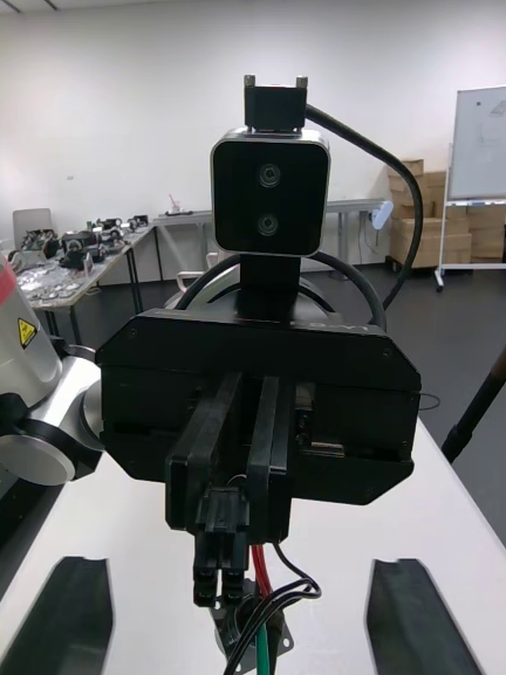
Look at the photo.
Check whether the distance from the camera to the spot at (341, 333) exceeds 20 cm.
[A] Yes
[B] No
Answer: B
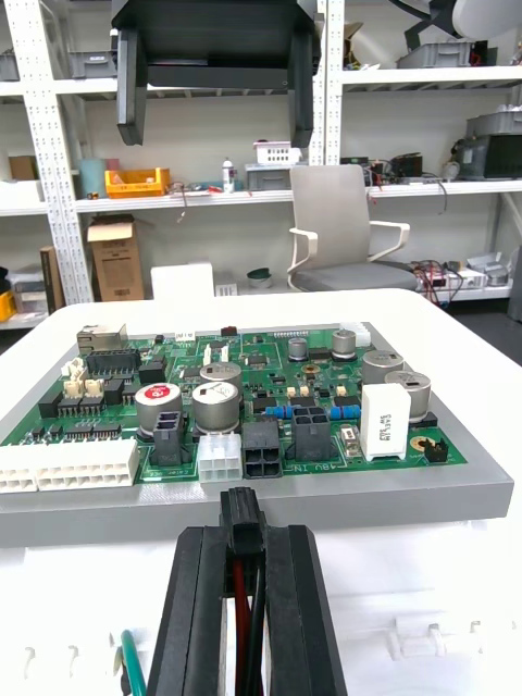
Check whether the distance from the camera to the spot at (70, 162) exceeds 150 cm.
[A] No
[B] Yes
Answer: B
